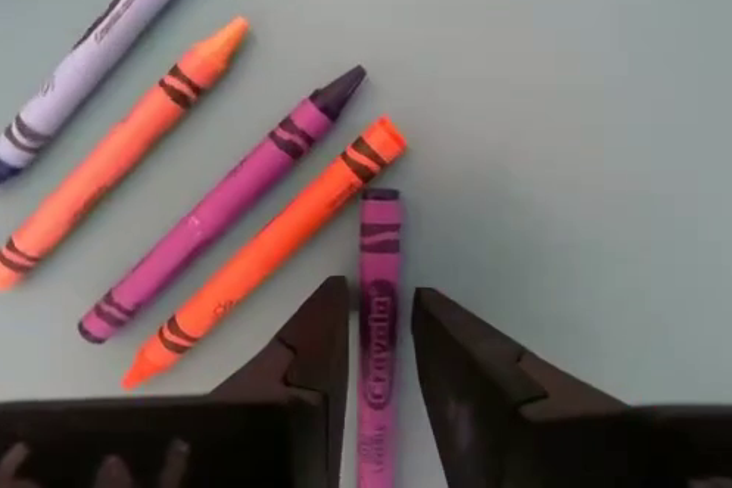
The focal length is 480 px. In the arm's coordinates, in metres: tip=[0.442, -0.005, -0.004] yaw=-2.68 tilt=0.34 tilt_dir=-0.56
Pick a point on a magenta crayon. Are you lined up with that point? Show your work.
Magenta crayon: pixel (379, 276)
Going straight down, the gripper lands at: (398, 307)
Gap right in the picture ≈ -0.004 m
Gap up in the picture ≈ 0.008 m
Picture right, in the arm's axes = (cos(yaw), sin(yaw)) = (cos(-2.68), sin(-2.68)) = (-0.895, -0.445)
Picture up, in the arm's axes = (-sin(yaw), cos(yaw)) = (0.445, -0.895)
Move = gap right * picture right + gap up * picture up = -0.004 * (-0.895, -0.445) + 0.008 * (0.445, -0.895) = (0.007, -0.005) m
Goal = tip + move = (0.442, -0.005) + (0.007, -0.005) = (0.449, -0.010) m
Length of the move = sqrt(0.007^2 + (-0.005)^2) = 0.009 m
Lined up (within 0.02 m)? 0.009 < 0.02, so yes
